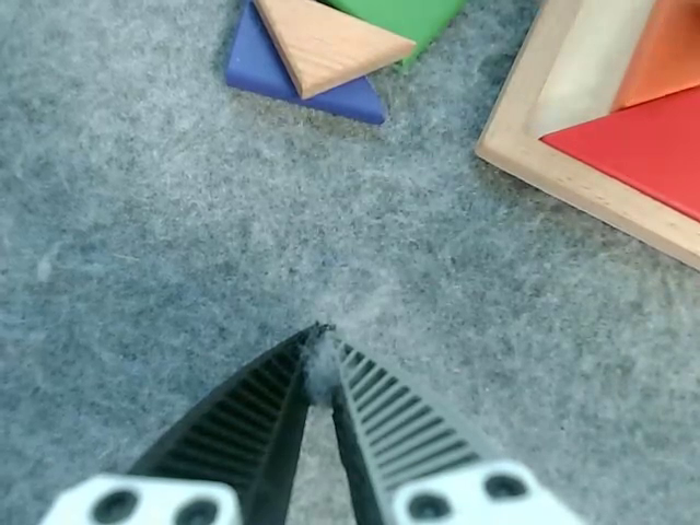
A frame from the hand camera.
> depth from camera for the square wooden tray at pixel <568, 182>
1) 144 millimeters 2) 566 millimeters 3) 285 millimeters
1
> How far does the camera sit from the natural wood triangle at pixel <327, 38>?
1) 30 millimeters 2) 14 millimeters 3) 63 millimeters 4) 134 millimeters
4
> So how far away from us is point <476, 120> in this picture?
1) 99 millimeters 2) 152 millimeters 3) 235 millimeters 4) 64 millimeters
2
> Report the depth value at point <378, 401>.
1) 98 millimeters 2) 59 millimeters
1
